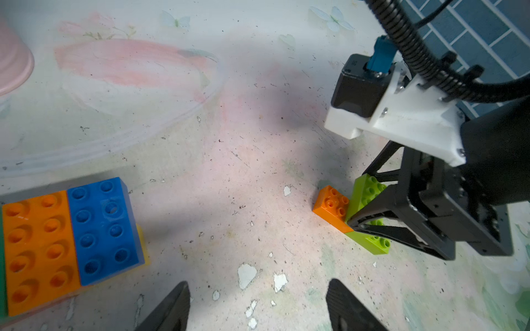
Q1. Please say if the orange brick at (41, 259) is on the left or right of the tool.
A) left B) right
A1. A

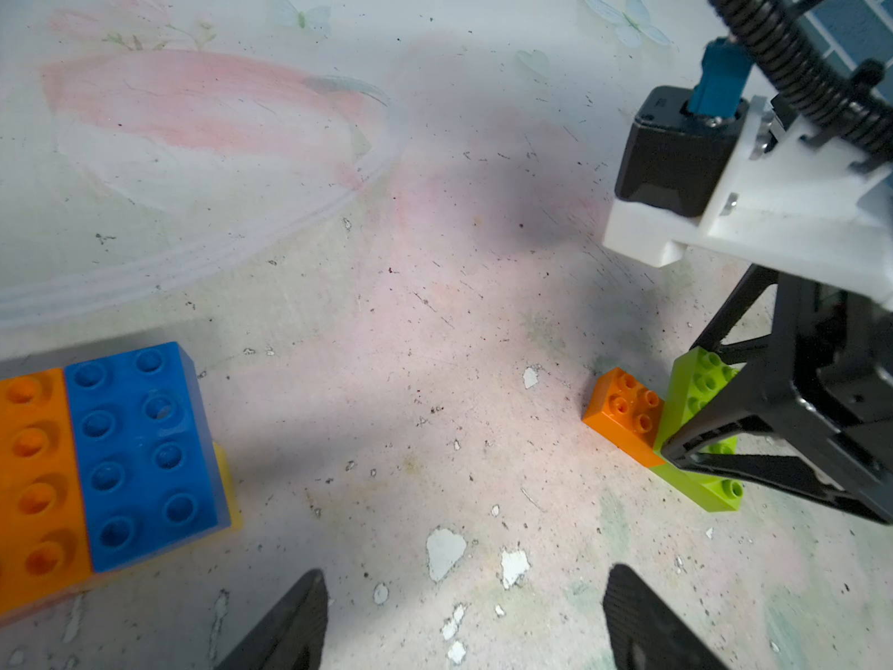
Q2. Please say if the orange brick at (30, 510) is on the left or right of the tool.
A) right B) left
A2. B

